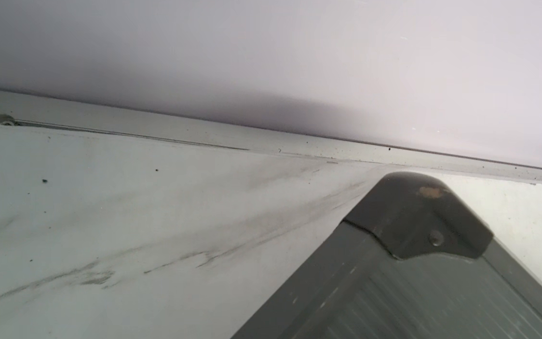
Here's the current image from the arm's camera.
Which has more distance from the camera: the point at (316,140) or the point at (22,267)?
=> It would be the point at (316,140).
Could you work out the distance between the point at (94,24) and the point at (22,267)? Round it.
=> That's roughly 6 inches.
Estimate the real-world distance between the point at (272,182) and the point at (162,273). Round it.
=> About 3 inches.
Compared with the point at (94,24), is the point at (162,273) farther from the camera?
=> no
